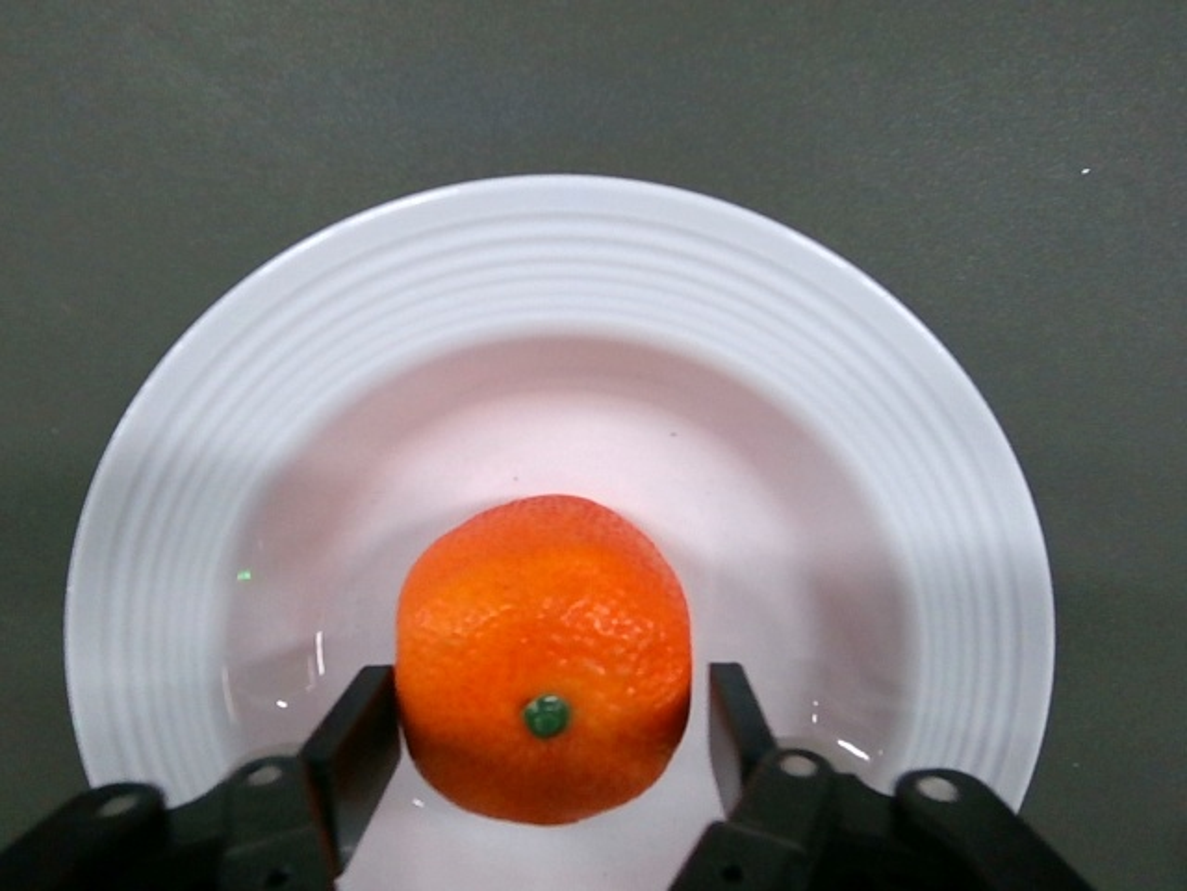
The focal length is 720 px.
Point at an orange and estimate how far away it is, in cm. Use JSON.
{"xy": [544, 684], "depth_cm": 12.8}
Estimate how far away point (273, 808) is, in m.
0.103
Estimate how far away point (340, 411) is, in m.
0.155
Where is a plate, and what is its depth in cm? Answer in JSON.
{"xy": [557, 299], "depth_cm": 14.9}
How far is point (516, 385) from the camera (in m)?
0.164
